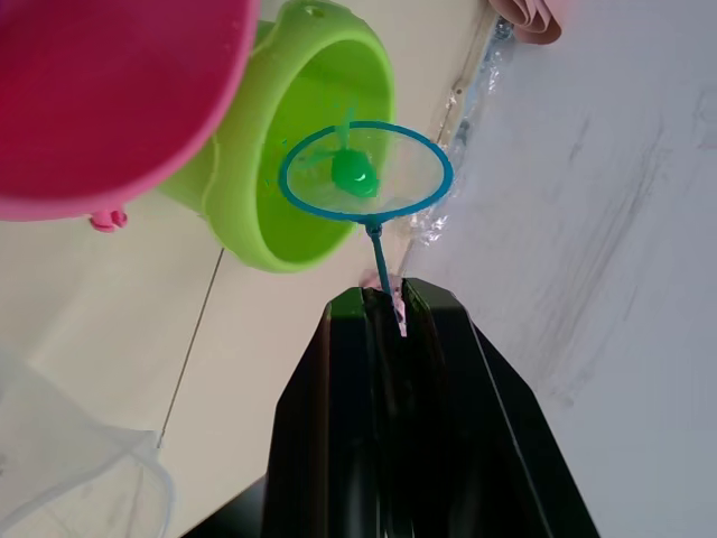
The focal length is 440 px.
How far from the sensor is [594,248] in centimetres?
56.1

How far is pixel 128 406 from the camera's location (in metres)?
0.279

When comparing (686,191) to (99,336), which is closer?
(99,336)

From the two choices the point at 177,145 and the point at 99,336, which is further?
the point at 99,336

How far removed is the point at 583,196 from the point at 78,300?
22.06 inches

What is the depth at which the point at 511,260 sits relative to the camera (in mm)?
620

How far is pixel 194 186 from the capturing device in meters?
0.181

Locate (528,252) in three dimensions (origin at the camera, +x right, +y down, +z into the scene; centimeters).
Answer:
(23.6, -1.8, 61.0)

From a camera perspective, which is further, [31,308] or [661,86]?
[661,86]

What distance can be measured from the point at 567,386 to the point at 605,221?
8.76 inches

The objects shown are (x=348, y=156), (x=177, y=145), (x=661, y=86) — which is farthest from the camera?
(x=661, y=86)

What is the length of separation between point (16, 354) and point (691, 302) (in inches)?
25.34

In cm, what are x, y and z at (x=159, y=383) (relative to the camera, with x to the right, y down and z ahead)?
(-13.6, 8.1, 29.9)

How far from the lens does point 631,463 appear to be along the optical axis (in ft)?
1.826

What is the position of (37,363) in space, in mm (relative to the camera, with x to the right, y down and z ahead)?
(-158, 48, 214)

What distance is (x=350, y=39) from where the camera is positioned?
189mm

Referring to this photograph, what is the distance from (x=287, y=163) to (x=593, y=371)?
0.551 m

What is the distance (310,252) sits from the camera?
0.225m

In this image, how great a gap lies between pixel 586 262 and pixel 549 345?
0.402 feet

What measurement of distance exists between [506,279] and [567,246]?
0.303 feet

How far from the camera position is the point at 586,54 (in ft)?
1.796

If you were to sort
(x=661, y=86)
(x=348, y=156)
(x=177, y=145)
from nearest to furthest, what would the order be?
1. (x=177, y=145)
2. (x=348, y=156)
3. (x=661, y=86)

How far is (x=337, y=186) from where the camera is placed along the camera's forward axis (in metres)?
0.172
